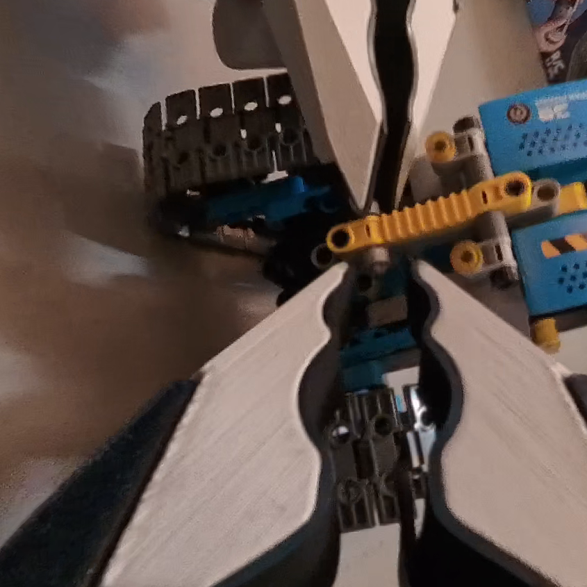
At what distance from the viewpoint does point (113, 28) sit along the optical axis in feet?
0.845

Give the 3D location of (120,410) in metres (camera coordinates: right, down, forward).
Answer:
(-0.055, 0.040, 0.200)

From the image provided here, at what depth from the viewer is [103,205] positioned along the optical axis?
0.735 ft

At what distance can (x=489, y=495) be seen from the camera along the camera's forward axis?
0.226 feet

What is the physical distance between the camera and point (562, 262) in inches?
5.18

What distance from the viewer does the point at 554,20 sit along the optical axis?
0.541 meters

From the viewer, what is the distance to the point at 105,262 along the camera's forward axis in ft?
0.711

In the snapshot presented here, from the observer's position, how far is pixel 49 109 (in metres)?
0.227

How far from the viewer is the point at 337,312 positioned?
0.392 feet

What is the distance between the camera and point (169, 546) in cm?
7.0
